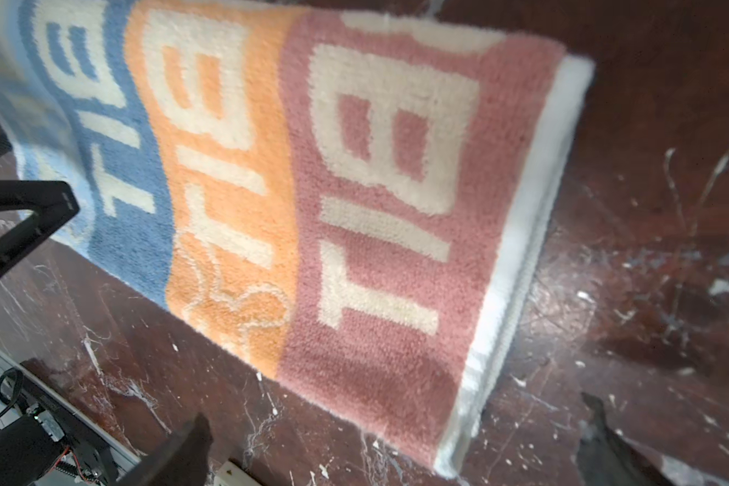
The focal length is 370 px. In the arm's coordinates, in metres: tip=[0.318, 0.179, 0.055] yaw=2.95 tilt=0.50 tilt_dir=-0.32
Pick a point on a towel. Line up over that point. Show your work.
Towel: at (312, 166)
Going straight down, the gripper lands at: (427, 361)
Offset right in the image ~ -0.035 m
Offset up in the image ~ 0.056 m
Image right, in the arm's axes = (cos(yaw), sin(yaw)) = (cos(2.95), sin(2.95)) = (-0.982, 0.190)
Image up, in the arm's axes = (-sin(yaw), cos(yaw)) = (-0.190, -0.982)
Move = offset right * image right + offset up * image up = -0.035 * (-0.982, 0.190) + 0.056 * (-0.190, -0.982) = (0.024, -0.062) m
New position = tip + move = (0.318, 0.179) + (0.024, -0.062) = (0.342, 0.117) m
Distance to move = sqrt(0.024**2 + (-0.062)**2) = 0.066 m
Lined up to begin with (within 0.02 m)? 0.066 >= 0.02, so no
